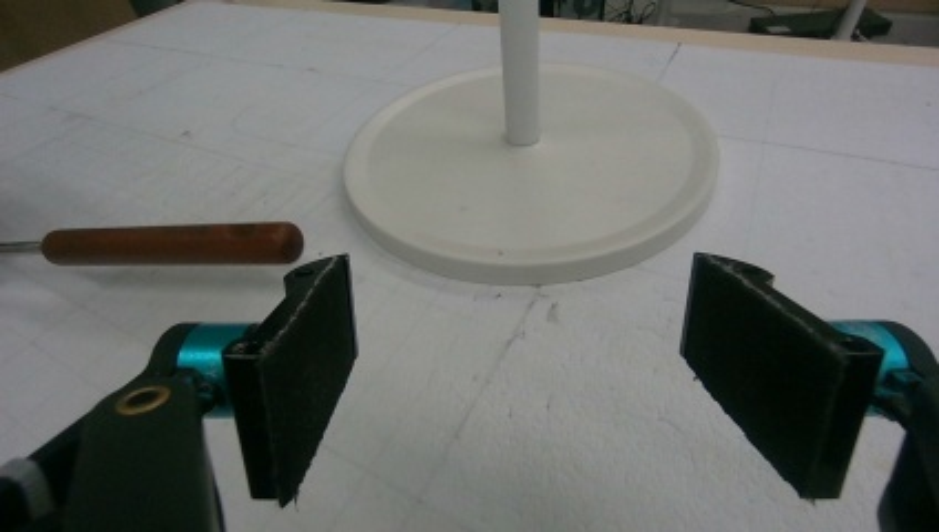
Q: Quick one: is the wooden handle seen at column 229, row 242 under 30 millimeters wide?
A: Yep
